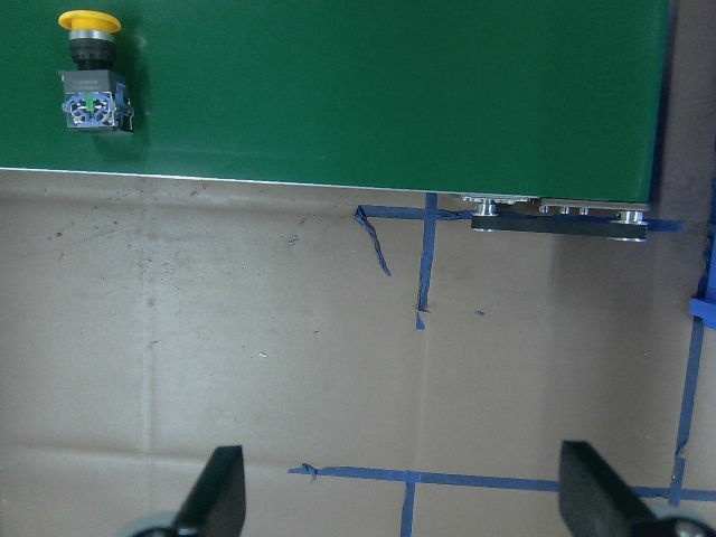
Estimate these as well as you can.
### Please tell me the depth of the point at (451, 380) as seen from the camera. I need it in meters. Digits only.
0.467

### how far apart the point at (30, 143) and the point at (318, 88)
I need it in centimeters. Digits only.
22.2

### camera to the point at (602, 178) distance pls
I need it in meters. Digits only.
0.373

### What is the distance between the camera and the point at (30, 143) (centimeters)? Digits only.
39.1

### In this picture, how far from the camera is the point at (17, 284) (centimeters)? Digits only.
47.5

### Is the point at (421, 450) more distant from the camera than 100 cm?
No.

